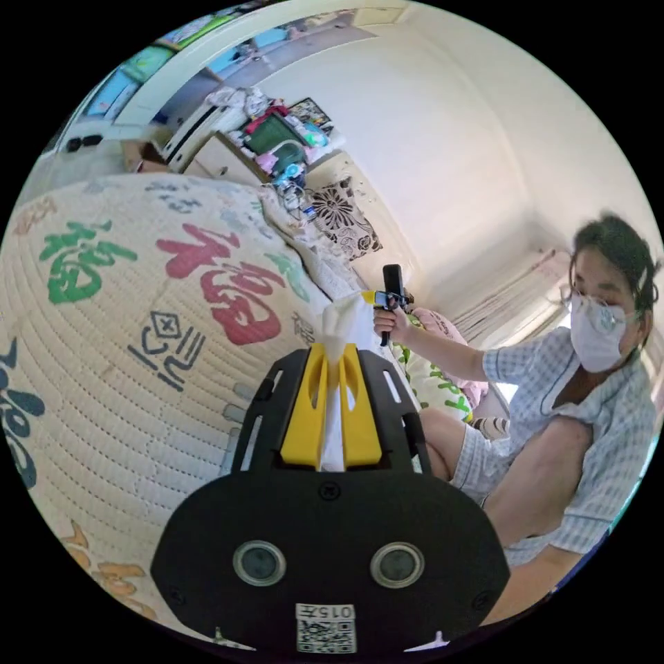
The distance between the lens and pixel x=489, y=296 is 1.834 metres.
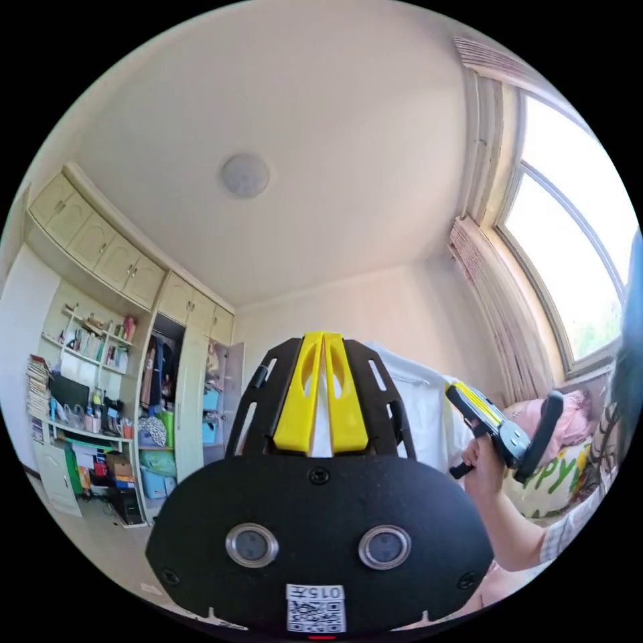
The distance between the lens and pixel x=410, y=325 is 2.309 metres.
